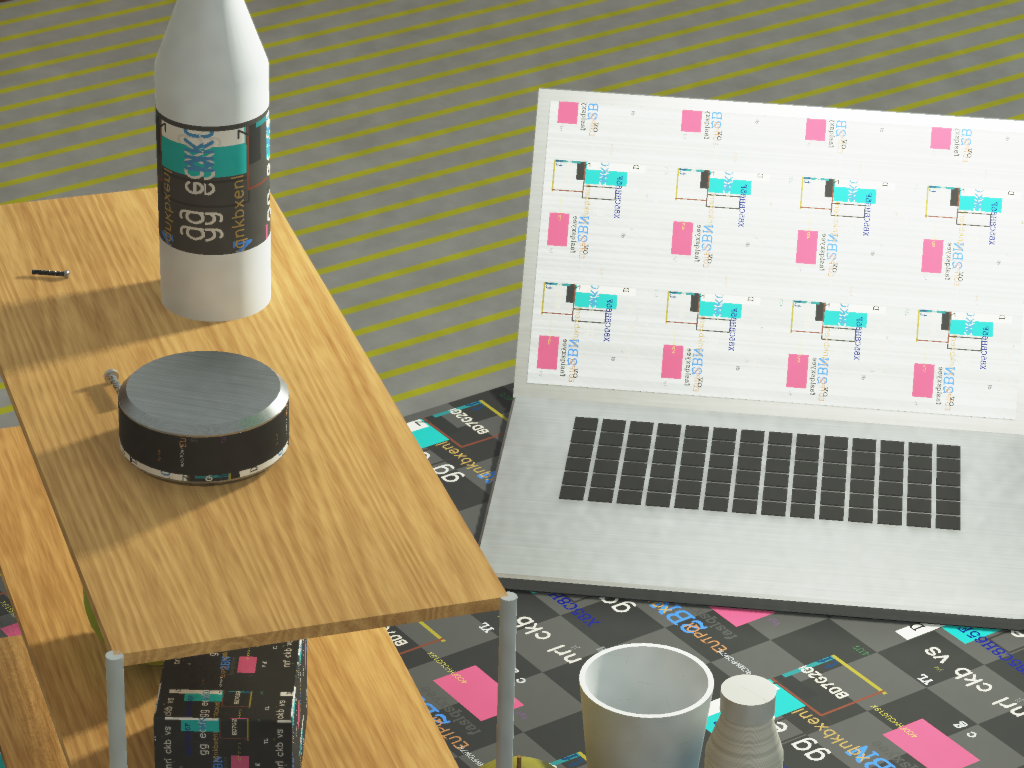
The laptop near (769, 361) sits 2.37 m from the camera.
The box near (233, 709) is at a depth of 1.65 m.
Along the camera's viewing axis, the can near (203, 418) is 1.68 m out.
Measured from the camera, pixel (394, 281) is 4.58 m away.
